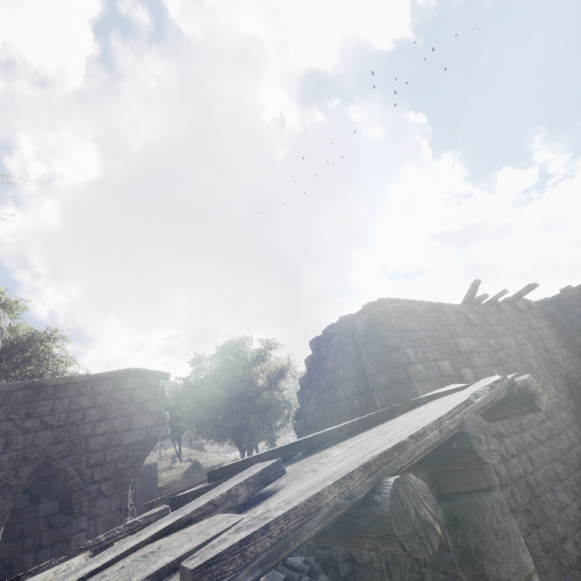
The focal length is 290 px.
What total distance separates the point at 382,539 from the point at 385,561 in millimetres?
7814

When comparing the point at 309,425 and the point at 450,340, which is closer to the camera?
the point at 450,340

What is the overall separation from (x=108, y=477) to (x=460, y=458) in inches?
402

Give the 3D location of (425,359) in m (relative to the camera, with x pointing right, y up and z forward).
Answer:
(3.01, -1.55, 6.50)

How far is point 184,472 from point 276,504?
33.1 m

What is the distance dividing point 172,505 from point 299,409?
25.3 ft

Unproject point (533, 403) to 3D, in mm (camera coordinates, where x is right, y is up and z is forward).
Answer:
(1940, -903, 2320)

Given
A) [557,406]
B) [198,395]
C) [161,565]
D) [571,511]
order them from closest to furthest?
[161,565], [571,511], [557,406], [198,395]

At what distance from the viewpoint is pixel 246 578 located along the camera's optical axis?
0.95 m

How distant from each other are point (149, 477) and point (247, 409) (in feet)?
31.3

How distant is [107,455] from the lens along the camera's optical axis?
873 centimetres

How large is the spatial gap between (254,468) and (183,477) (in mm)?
30368

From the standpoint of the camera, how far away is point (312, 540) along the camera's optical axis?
170 centimetres

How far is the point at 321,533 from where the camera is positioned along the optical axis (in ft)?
5.15

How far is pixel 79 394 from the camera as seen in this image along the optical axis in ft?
30.1

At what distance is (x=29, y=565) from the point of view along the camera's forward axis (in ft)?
29.0

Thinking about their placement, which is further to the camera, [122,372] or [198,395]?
[198,395]

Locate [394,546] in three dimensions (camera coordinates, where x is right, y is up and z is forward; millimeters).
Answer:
(426, -1051, 1190)

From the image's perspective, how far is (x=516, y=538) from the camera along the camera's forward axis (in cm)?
202

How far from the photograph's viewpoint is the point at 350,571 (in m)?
8.02

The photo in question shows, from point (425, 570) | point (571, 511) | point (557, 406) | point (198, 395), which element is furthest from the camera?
point (198, 395)

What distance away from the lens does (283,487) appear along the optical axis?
205 centimetres

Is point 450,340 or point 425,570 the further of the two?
point 450,340
